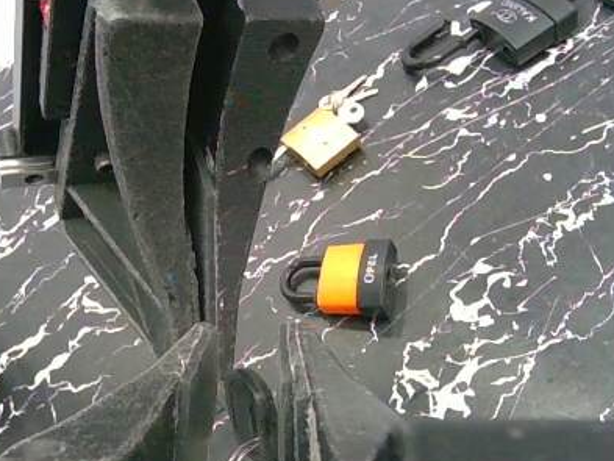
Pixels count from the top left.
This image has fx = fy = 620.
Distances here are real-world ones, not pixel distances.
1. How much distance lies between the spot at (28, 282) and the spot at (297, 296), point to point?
231 millimetres
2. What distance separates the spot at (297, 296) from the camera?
382 millimetres
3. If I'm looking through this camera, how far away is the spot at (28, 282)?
472 millimetres
